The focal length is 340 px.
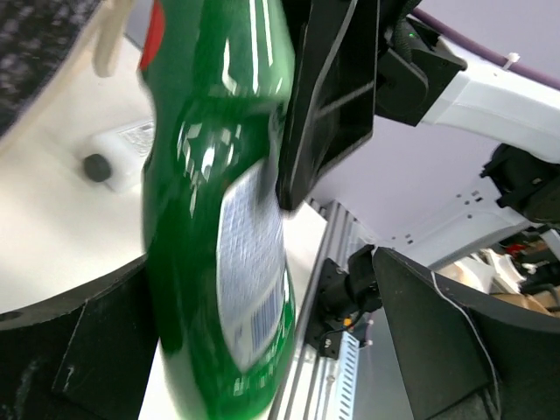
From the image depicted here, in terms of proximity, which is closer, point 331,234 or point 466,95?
point 466,95

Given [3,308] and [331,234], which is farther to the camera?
[331,234]

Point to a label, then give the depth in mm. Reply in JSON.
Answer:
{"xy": [255, 262], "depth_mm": 123}

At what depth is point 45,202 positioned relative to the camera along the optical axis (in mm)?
397

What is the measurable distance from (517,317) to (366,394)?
57.2cm

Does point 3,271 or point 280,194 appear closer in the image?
point 280,194

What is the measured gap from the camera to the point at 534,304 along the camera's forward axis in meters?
1.023

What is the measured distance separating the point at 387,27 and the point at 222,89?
173 millimetres

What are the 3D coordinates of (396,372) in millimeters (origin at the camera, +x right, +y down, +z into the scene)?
(221, 305, 649)

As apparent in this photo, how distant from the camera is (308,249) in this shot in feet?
2.242

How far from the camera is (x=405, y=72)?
0.741 ft

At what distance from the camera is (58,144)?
44.9cm

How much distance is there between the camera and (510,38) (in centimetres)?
58.4

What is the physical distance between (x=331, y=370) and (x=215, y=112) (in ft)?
1.750

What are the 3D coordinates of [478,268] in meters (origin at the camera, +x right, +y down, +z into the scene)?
(0.557, 0.156, 0.957)

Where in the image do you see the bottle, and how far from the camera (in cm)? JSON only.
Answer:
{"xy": [219, 202], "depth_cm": 10.4}

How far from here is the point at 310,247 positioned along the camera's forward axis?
0.693m

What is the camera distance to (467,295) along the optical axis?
0.093 metres

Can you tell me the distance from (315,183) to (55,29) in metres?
0.214
